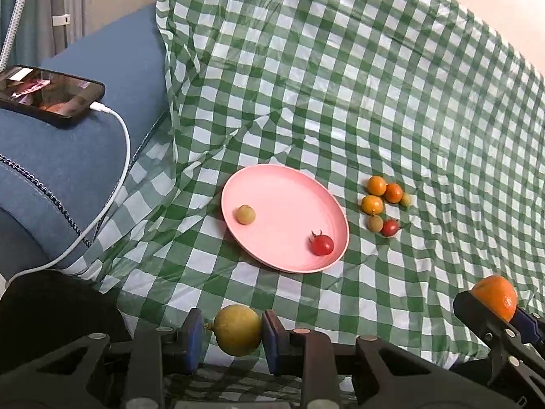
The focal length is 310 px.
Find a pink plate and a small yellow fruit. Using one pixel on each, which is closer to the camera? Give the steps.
Pink plate: at (291, 205), depth ≈ 47.2 cm
Small yellow fruit: at (245, 214), depth ≈ 41.8 cm
Depths: 41.8 < 47.2
Closer: small yellow fruit
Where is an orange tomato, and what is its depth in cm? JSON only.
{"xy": [392, 193], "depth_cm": 52.9}
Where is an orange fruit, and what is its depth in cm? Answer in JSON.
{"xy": [494, 291], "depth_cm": 13.7}
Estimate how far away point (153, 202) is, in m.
0.388
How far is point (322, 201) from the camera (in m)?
0.480
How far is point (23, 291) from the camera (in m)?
0.247
